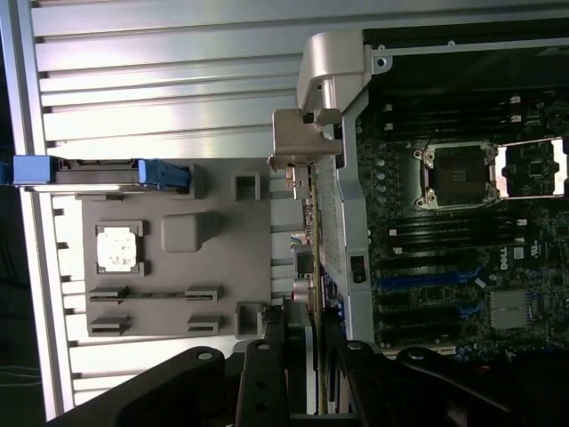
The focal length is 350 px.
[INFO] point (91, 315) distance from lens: 41 centimeters
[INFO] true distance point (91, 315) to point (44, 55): 31 centimeters
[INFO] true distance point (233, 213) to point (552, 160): 35 centimeters
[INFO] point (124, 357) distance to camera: 42 centimeters
